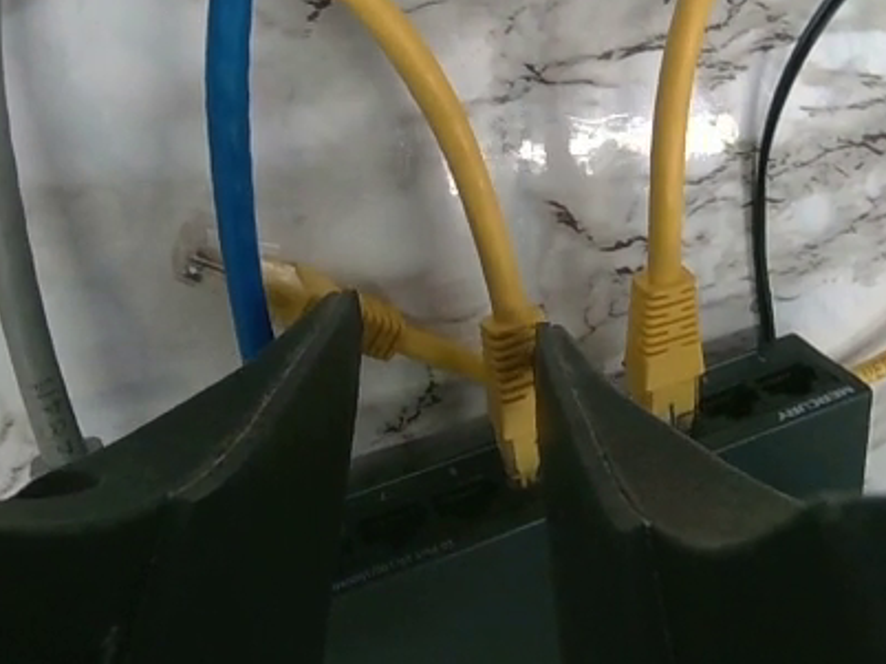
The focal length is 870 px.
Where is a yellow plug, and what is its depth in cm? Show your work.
Pixel: (662, 354)
Edges: (629, 349), (699, 341)
Apparent size = √((699 − 629)² + (349 − 341)²) = 70 px
Physical size ≈ 1.3 cm
Depth = focal length × physical size ÷ apparent size = 870 × 1.3 ÷ 70 = 16.2 cm
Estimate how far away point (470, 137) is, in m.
0.141
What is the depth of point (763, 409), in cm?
17.4
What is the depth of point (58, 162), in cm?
14.0
